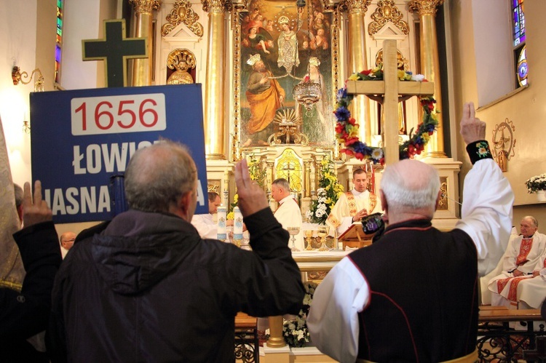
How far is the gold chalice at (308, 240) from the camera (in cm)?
640.6
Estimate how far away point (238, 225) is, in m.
5.480
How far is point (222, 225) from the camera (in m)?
5.797
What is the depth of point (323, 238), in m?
6.039
